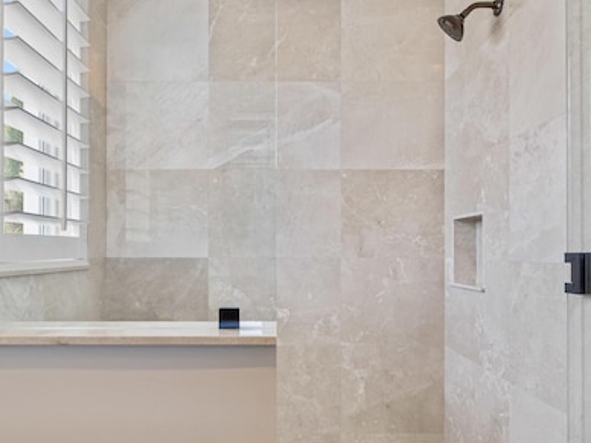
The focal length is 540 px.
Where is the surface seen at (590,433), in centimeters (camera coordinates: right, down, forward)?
(61, 44, 113)

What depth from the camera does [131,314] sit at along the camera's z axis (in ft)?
4.00

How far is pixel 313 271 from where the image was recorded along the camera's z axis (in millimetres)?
2061

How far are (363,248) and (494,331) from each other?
59 centimetres

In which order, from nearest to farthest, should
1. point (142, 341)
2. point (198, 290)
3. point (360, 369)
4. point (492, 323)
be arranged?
point (142, 341), point (198, 290), point (492, 323), point (360, 369)

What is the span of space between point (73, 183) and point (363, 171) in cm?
108

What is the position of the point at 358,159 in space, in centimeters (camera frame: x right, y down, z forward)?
(24, -23, 208)

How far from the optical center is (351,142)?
2.08 meters

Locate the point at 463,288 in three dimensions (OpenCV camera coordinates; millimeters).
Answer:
(577, 233, 1884)

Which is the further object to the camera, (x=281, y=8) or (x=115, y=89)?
(x=281, y=8)

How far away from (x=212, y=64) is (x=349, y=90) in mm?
791

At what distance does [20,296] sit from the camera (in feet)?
4.06

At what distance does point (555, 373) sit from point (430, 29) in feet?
4.50

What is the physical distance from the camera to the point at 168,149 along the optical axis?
1404 millimetres

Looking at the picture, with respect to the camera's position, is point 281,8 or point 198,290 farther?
point 281,8

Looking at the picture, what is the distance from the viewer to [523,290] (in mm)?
1458

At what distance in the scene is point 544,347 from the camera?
1.33m

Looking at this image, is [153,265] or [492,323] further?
[492,323]

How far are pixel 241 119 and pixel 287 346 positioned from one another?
3.34ft

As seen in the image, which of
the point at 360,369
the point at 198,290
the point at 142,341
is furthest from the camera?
the point at 360,369

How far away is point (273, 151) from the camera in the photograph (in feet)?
4.46

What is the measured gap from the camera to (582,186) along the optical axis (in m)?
1.16

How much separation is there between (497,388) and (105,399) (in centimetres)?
114
